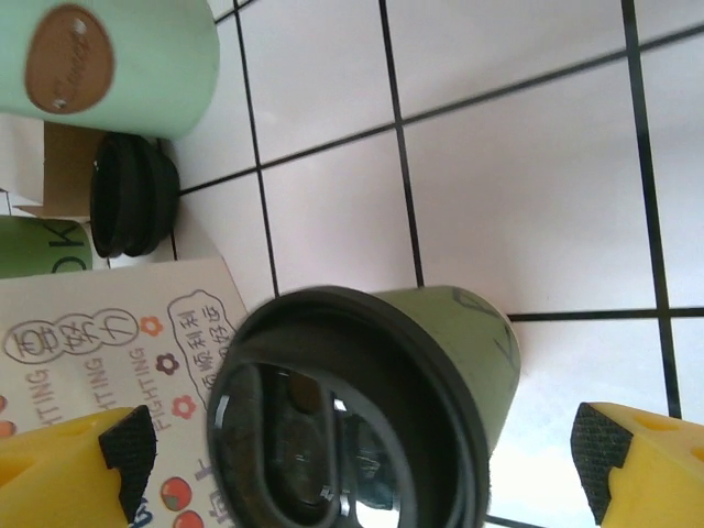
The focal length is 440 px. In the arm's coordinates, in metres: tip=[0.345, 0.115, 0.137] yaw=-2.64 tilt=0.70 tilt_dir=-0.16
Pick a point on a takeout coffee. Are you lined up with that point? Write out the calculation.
Takeout coffee: pixel (440, 352)
Going straight down, the gripper lands at: (375, 419)
Gap right in the picture ≈ 0.008 m
Gap up in the picture ≈ 0.012 m
Picture right, in the arm's axes = (cos(yaw), sin(yaw)) = (cos(-2.64), sin(-2.64)) = (-0.877, -0.481)
Picture up, in the arm's axes = (-sin(yaw), cos(yaw)) = (0.481, -0.877)
Move = gap right × picture right + gap up × picture up = 0.008 × (-0.877, -0.481) + 0.012 × (0.481, -0.877) = (-0.001, -0.014) m
New position = tip + move = (0.345, 0.115) + (-0.001, -0.014) = (0.344, 0.101) m
Length of the move = √((-0.001)² + (-0.014)²) = 0.014 m
Lined up (within 0.02 m)? 0.014 < 0.02, so yes
